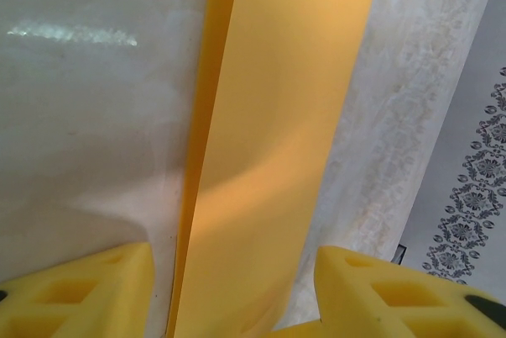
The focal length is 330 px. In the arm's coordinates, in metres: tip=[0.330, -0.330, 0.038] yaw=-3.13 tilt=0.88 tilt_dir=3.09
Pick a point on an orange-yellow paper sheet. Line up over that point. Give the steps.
Orange-yellow paper sheet: at (289, 16)
Where the gripper would land: (186, 227)
Error right in the picture: about 0.050 m
Error up in the picture: about 0.058 m
Picture right, in the arm's axes = (cos(yaw), sin(yaw)) = (cos(-3.13), sin(-3.13)) = (-1.000, -0.012)
Picture up, in the arm's axes = (-sin(yaw), cos(yaw)) = (0.012, -1.000)
Move = error right * picture right + error up * picture up = 0.050 * (-1.000, -0.012) + 0.058 * (0.012, -1.000) = (-0.049, -0.059) m
New position = tip + move = (0.330, -0.330) + (-0.049, -0.059) = (0.281, -0.389) m
Length of the move = sqrt((-0.049)^2 + (-0.059)^2) = 0.077 m
Lined up to begin with (within 0.02 m)? 0.077 >= 0.02, so no
